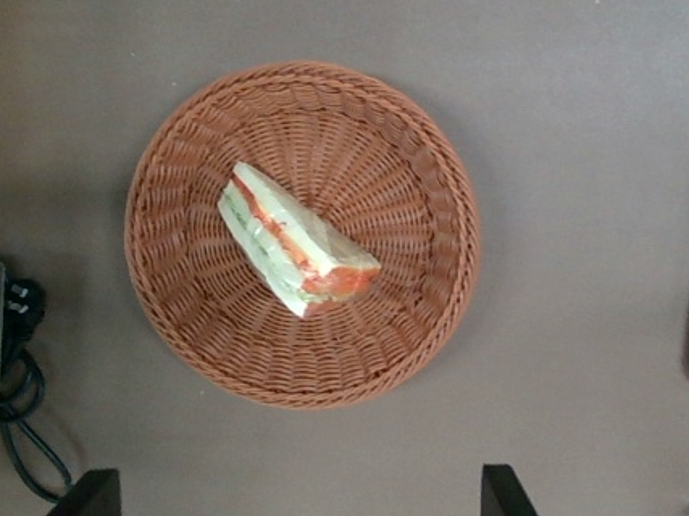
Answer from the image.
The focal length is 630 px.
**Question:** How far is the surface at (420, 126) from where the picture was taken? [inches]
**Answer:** The distance between the lens and the surface at (420, 126) is 19.7 inches.

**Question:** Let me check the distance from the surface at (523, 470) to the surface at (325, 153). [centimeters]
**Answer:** The direct distance between the surface at (523, 470) and the surface at (325, 153) works out to 36.1 centimeters.

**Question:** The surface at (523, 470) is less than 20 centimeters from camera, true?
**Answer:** nope

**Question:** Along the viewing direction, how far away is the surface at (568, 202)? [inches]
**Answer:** The camera sees the surface at (568, 202) at a depth of 21.7 inches.

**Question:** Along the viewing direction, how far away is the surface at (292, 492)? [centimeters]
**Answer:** Looking through the camera, the surface at (292, 492) is about 63.4 centimeters away.

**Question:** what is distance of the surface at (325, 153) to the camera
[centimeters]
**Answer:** The surface at (325, 153) has a depth from the camera of 54.9 centimeters.

